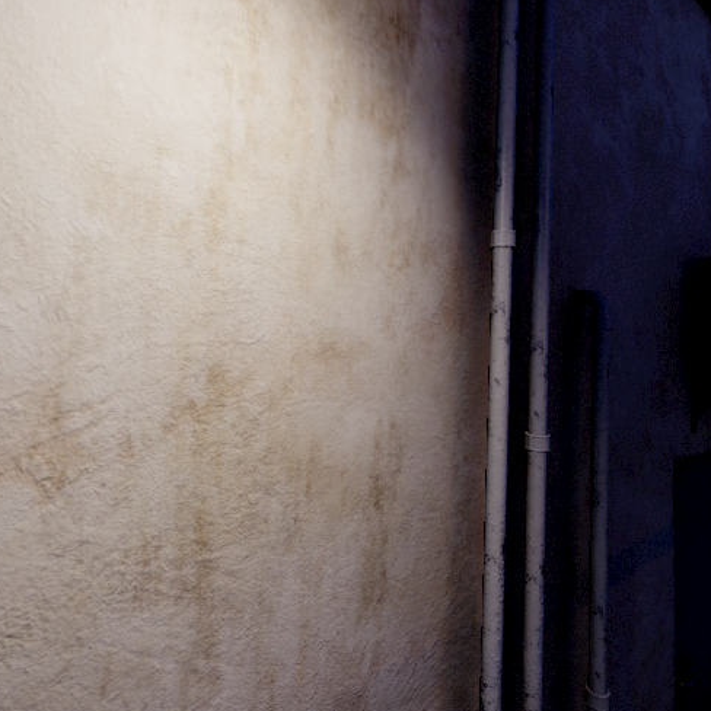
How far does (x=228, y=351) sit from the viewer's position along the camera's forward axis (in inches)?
38.3

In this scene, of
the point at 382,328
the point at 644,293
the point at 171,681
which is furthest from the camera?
the point at 644,293

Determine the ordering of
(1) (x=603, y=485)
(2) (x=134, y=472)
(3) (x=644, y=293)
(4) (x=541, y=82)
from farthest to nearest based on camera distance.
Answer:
(3) (x=644, y=293)
(1) (x=603, y=485)
(4) (x=541, y=82)
(2) (x=134, y=472)

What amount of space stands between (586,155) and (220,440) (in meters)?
1.79

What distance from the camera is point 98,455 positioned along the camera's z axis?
0.84 m

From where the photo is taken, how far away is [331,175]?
3.63 ft

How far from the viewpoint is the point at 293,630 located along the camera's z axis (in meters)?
1.10

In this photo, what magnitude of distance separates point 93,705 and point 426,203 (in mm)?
1306

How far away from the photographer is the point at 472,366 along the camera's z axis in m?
1.45

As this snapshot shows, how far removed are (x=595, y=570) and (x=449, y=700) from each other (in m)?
0.68

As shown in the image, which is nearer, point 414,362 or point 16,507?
point 16,507

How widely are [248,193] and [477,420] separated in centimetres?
95

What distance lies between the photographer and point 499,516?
134 cm

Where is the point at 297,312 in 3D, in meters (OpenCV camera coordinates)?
(-0.13, -0.10, 1.07)

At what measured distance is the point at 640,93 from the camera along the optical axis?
6.99 feet

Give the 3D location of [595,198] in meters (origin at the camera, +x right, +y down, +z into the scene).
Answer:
(0.99, -0.65, 1.88)

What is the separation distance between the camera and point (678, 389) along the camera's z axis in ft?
7.95

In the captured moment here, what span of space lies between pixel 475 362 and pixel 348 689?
909 mm

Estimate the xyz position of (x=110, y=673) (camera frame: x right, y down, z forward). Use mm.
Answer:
(-435, 558, 877)

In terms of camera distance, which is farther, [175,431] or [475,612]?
[475,612]

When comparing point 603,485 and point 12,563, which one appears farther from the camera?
point 603,485

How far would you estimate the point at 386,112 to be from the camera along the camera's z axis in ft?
3.94

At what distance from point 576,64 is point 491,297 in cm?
119
